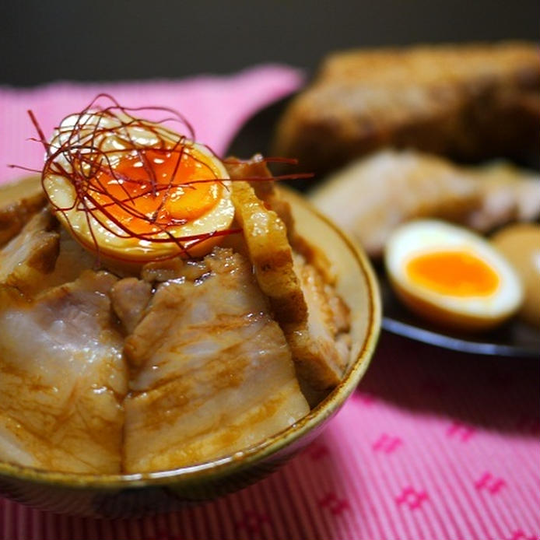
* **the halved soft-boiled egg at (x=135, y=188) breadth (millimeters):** 40
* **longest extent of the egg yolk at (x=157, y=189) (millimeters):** 36
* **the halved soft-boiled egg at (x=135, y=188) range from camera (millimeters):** 282
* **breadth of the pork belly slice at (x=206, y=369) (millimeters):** 50
